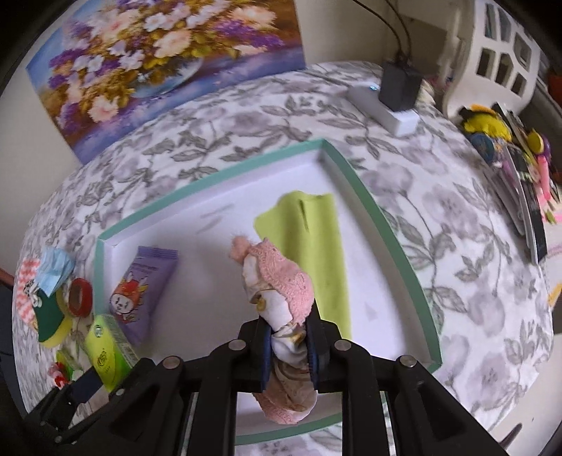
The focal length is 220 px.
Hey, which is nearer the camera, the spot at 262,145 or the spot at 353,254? The spot at 353,254.
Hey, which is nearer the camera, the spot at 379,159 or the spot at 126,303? The spot at 126,303.
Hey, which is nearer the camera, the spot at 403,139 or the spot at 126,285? The spot at 126,285.
